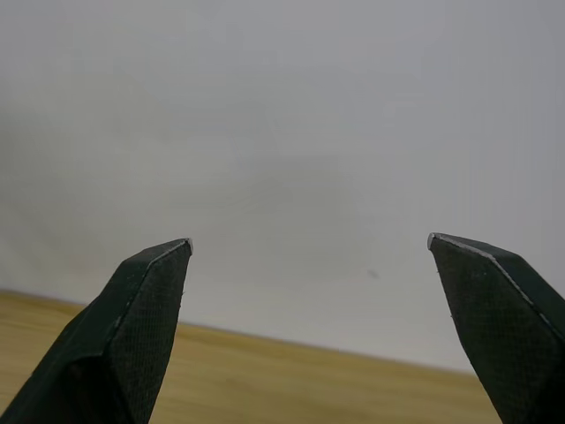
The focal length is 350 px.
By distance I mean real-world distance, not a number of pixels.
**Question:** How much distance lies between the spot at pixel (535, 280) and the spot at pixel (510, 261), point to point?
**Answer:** 0.6 centimetres.

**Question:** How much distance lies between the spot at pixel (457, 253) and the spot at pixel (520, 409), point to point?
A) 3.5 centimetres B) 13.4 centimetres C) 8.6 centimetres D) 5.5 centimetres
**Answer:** A

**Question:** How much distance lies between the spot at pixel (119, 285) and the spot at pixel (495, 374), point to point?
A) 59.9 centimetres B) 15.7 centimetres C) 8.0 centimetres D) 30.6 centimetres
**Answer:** C

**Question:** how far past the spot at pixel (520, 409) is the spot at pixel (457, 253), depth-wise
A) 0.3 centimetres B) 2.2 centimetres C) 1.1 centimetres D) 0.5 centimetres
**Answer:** B

